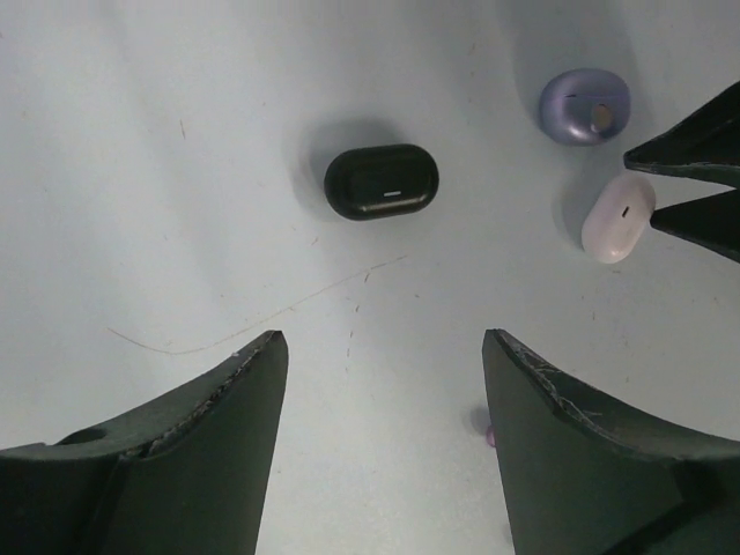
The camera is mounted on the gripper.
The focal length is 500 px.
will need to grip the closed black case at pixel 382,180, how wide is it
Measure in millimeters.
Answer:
39 mm
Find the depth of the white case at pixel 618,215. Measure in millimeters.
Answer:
333 mm
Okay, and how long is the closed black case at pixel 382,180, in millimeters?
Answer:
66 mm
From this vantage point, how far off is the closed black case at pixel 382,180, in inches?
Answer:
10.8 in
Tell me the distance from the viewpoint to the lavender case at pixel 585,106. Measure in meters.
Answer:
0.313 m
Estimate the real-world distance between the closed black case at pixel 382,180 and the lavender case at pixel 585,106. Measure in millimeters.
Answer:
144 mm
